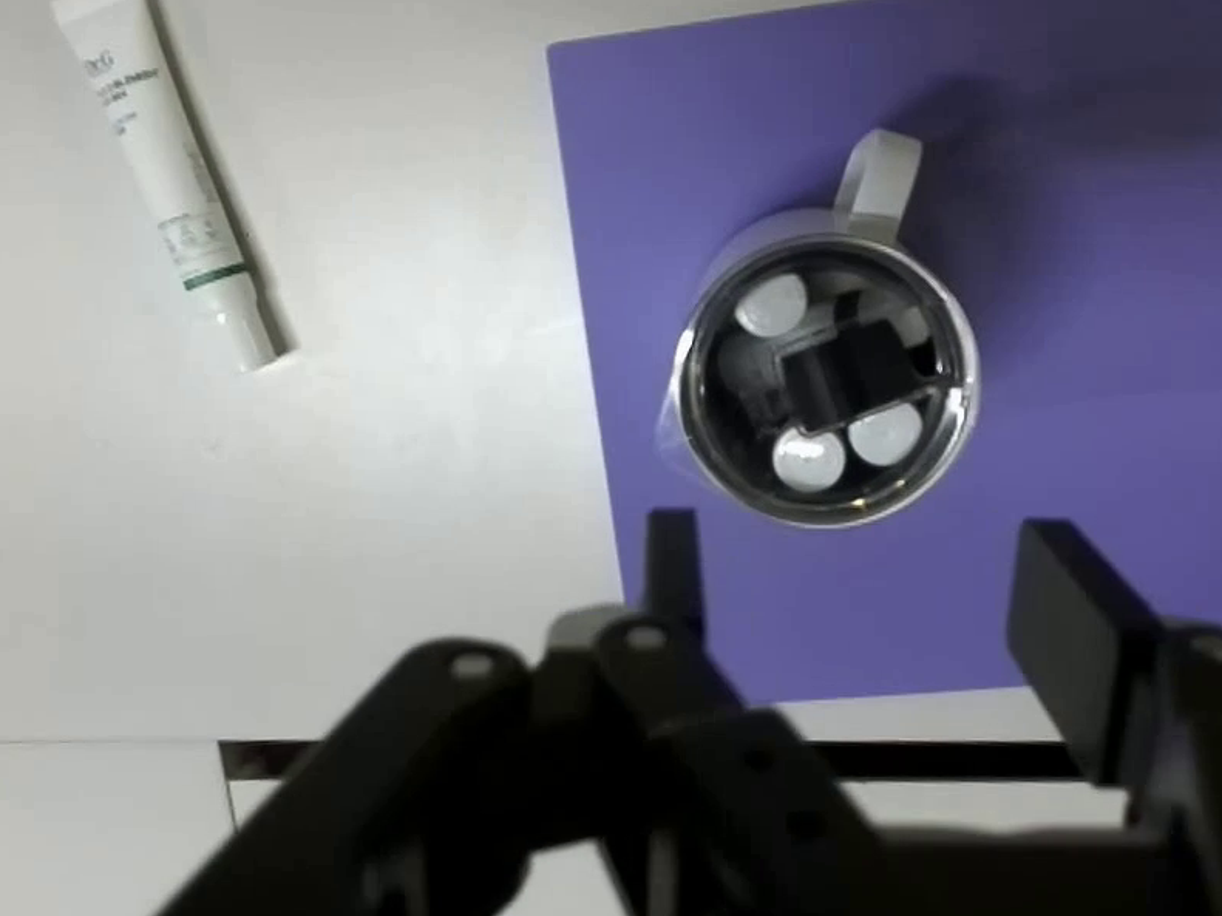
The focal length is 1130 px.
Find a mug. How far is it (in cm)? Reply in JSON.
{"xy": [813, 260], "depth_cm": 31.2}
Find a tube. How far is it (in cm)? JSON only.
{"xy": [99, 13], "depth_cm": 39.4}
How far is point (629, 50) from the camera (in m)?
0.39
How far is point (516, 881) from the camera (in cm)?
12.1
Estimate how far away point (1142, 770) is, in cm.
12.9
